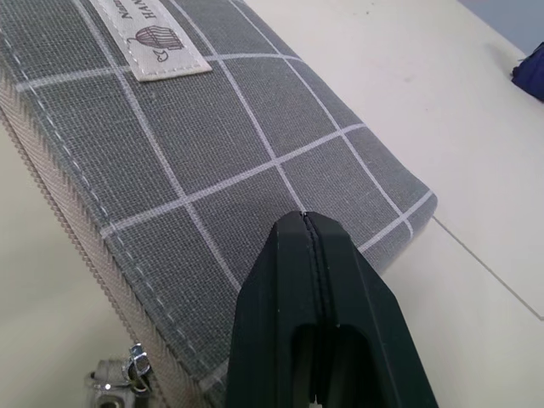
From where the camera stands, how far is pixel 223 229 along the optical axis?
3.65 inches

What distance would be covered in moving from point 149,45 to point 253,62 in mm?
42

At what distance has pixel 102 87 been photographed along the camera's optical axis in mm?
97

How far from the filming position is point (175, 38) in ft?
0.39

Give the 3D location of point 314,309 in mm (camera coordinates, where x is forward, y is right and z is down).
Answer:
(60, 8, 19)

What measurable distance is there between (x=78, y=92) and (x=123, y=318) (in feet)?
0.21

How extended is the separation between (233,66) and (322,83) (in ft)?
0.17

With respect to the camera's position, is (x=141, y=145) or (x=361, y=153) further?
(x=361, y=153)

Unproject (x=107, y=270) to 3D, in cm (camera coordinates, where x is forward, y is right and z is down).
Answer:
(8.0, -3.8, 1.6)

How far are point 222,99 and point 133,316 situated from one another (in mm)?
75

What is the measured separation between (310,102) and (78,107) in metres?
0.09

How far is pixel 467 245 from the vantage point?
0.15 metres

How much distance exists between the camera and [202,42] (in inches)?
4.94

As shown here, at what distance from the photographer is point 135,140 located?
94 mm

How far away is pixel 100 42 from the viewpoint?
0.337 feet

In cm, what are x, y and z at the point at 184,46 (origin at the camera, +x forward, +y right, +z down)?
(12.0, -3.0, -5.6)

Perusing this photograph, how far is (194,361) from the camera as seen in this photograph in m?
0.07

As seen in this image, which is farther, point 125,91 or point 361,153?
point 361,153

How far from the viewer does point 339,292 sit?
0.06 meters

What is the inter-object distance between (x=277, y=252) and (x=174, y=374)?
36 millimetres
